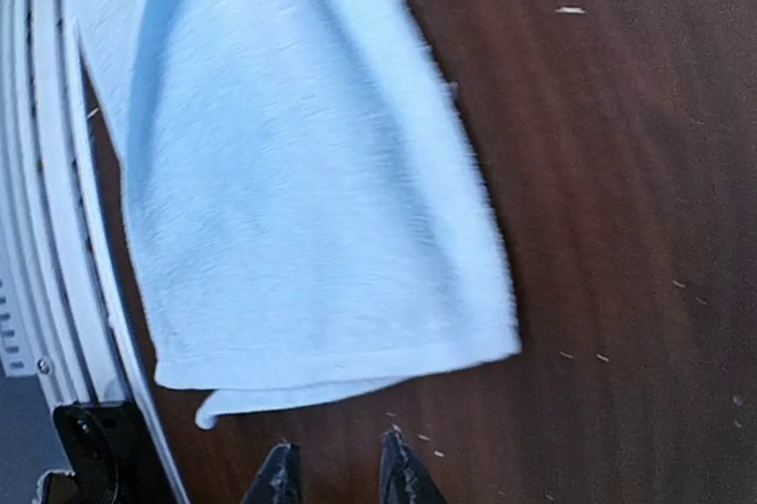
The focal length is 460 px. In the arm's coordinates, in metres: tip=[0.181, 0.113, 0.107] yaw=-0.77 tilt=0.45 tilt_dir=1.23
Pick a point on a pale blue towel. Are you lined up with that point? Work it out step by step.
Pale blue towel: at (317, 251)
Going straight down, the gripper lands at: (386, 345)
Error right in the picture ≈ -0.028 m
Error up in the picture ≈ 0.041 m
Picture right, in the arm's axes = (cos(yaw), sin(yaw)) = (cos(-0.77), sin(-0.77)) = (0.718, -0.696)
Picture up, in the arm's axes = (-sin(yaw), cos(yaw)) = (0.696, 0.718)
Move = error right · picture right + error up · picture up = -0.028 · (0.718, -0.696) + 0.041 · (0.696, 0.718) = (0.008, 0.049) m
Target = tip + move = (0.181, 0.113) + (0.008, 0.049) = (0.189, 0.162) m
Length of the move = √(0.008² + 0.049²) = 0.050 m
Lined up (within 0.02 m)? 0.050 ≥ 0.02, so no
